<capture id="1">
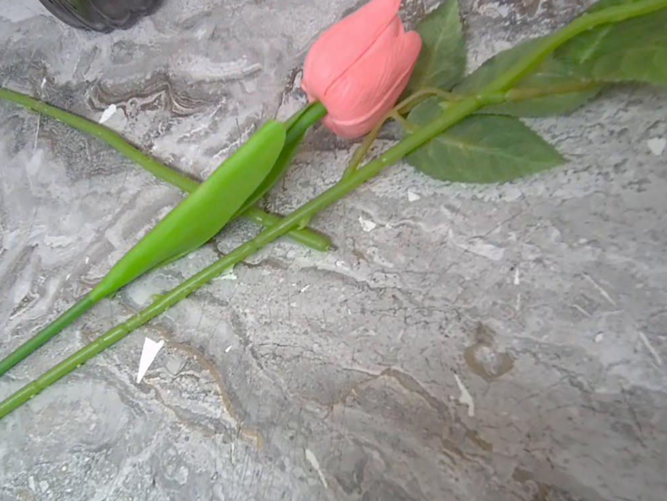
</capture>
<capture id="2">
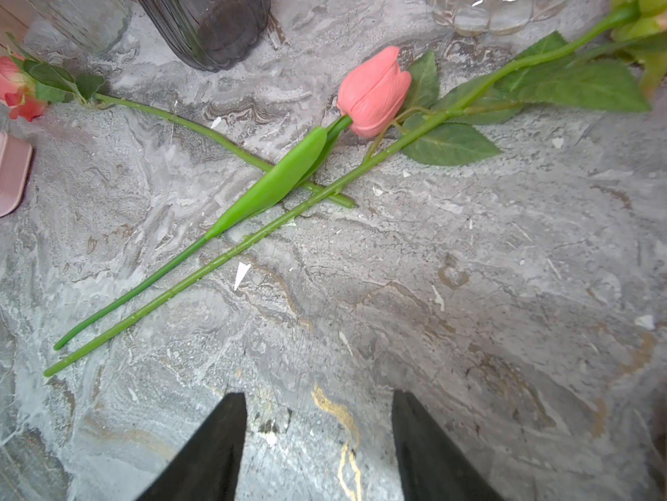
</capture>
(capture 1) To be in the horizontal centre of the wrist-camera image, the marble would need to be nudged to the left.
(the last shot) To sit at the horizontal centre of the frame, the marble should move left.
